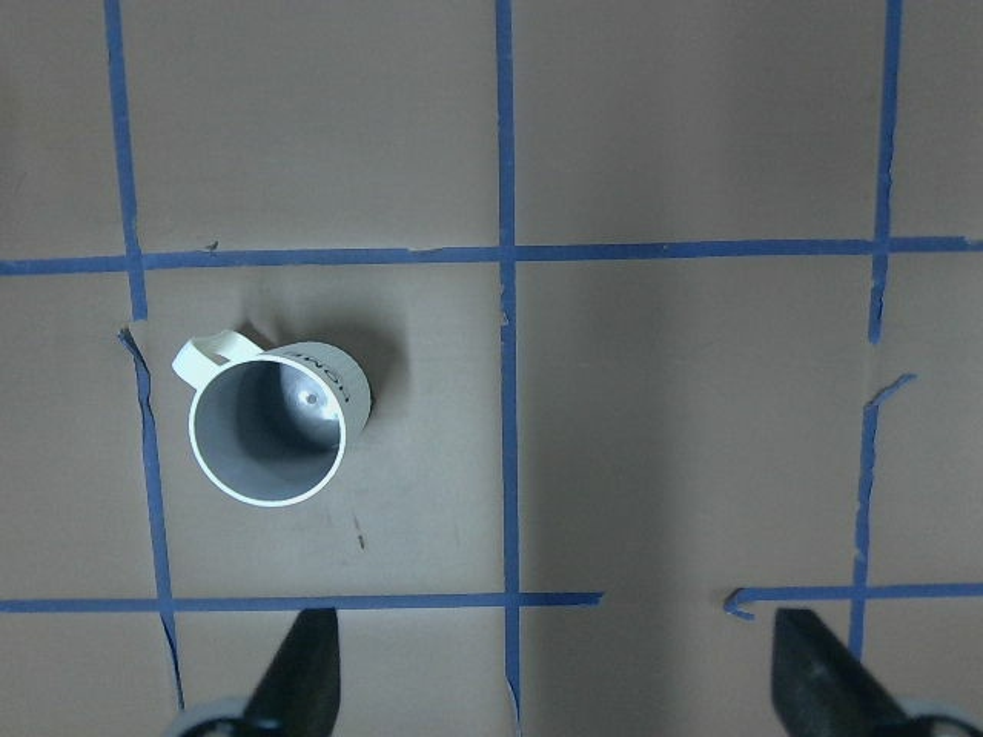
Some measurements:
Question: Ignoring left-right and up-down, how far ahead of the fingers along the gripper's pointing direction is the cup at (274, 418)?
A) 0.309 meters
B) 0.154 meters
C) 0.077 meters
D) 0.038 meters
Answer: A)

